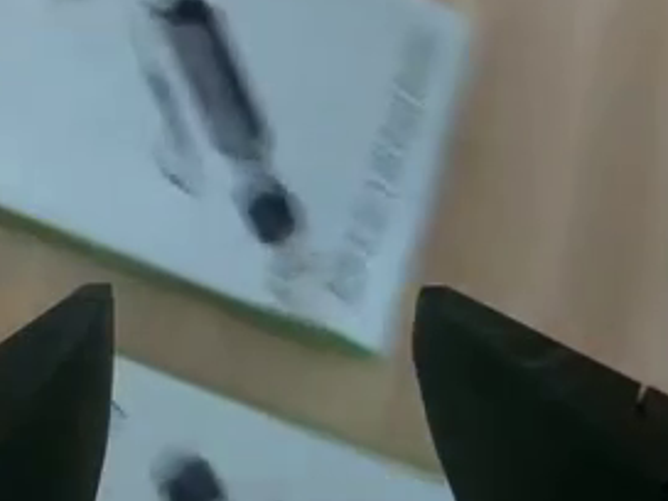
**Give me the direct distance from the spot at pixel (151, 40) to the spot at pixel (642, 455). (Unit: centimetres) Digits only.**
13.4

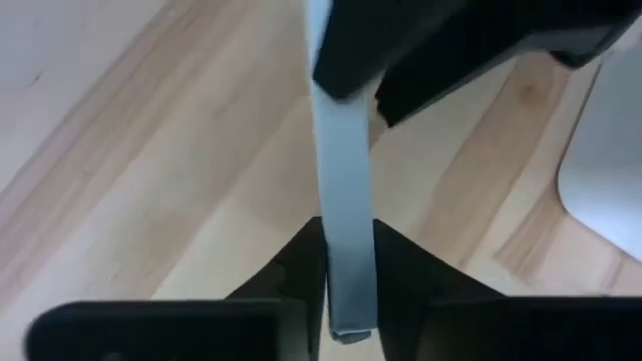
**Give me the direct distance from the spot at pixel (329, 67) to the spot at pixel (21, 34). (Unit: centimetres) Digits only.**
14.8

